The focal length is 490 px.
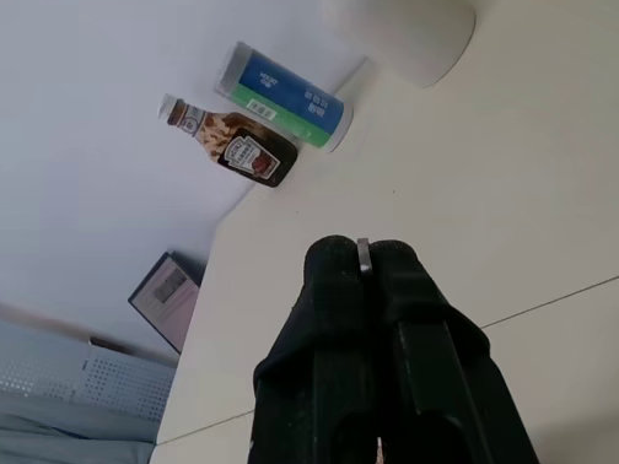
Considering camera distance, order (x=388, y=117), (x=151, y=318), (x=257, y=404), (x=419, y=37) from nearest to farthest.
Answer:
(x=257, y=404) < (x=419, y=37) < (x=388, y=117) < (x=151, y=318)

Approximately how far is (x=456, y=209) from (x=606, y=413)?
0.167m

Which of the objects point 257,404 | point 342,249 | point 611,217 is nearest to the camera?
point 257,404

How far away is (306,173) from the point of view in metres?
0.637

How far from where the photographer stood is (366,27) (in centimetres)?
39.9

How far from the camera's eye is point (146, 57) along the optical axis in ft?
2.212

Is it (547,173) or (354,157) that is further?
(354,157)

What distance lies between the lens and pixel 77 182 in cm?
92.4

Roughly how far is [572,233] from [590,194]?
22 millimetres

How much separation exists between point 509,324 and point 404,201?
0.538ft

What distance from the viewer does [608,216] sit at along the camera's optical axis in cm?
23.0

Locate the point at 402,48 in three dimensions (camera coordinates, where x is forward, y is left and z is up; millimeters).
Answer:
(409, -79, 157)

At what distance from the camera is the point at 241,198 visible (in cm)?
89.6

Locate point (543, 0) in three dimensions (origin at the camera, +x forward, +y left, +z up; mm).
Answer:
(345, -170, 169)

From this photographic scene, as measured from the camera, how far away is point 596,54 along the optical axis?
0.279 metres

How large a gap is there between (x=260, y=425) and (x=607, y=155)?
0.820 ft

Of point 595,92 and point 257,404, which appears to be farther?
point 595,92

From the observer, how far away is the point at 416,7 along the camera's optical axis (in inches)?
15.39

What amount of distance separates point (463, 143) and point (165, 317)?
1.075 metres

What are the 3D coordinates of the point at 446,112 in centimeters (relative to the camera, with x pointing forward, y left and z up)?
(39.8, -11.3, 9.9)

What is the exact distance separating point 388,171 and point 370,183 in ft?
0.087

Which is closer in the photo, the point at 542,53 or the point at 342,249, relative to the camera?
the point at 342,249

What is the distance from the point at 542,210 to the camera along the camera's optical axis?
0.267 meters
